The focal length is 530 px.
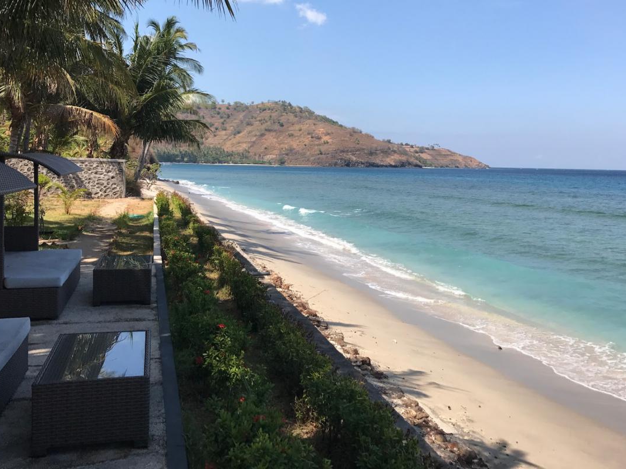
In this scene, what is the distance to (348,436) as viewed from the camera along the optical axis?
11.3 feet

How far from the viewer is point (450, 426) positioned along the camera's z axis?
483 cm

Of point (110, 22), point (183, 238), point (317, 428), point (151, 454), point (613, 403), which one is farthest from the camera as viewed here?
point (110, 22)

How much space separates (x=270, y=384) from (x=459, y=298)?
23.5 feet

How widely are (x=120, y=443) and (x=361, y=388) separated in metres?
1.60

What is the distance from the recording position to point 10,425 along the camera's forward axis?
3.33 m

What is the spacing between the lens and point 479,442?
4.63m

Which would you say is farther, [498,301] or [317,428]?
[498,301]

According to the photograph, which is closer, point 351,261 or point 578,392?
point 578,392

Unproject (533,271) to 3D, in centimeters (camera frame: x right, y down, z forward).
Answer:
(570, 95, 1364)

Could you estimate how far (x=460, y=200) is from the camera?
38.8 meters

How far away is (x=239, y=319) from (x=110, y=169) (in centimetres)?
1408

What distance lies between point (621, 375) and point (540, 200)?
126ft

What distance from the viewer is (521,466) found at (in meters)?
4.32

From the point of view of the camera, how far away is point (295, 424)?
394 centimetres

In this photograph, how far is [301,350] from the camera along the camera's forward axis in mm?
4329

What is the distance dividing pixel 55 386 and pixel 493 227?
2206cm

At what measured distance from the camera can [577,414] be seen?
18.4 feet

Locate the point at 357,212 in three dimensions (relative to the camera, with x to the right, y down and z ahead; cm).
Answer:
(230, -115, 2762)

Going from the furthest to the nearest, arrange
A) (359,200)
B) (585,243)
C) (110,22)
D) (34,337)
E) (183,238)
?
1. (359,200)
2. (585,243)
3. (110,22)
4. (183,238)
5. (34,337)

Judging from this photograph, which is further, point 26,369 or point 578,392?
point 578,392

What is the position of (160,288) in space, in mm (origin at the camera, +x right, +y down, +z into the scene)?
(-1830, 645, 6379)

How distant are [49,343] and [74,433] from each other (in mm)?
1989
